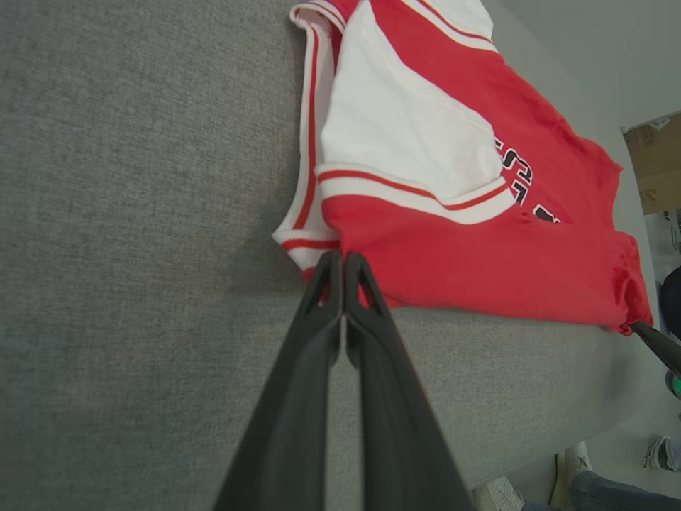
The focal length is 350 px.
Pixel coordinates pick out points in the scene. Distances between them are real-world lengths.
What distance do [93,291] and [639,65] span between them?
1.042m

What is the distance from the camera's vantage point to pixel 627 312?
337 millimetres

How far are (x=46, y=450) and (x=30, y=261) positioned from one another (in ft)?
0.194

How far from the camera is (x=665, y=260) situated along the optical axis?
1638 millimetres

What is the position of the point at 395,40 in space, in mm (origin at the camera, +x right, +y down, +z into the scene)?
(32, -125, 197)

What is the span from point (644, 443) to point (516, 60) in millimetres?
1475

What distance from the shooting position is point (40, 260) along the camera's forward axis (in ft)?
0.336

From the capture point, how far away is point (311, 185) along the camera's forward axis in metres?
0.150

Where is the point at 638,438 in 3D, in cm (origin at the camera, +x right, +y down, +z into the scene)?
(99.0, 61.0, 114.7)

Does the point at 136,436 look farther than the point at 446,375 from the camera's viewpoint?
No

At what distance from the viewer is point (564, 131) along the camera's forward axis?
31.0 cm

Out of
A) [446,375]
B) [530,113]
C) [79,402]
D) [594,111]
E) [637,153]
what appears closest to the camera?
[79,402]

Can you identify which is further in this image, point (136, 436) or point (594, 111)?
point (594, 111)

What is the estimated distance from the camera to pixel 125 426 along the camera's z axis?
0.115m

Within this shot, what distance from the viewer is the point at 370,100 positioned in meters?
0.167

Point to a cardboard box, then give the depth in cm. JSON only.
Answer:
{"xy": [673, 160], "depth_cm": 90.7}

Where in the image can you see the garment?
(445,235)

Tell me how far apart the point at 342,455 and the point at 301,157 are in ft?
0.460

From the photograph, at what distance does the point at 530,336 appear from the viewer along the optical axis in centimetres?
26.2
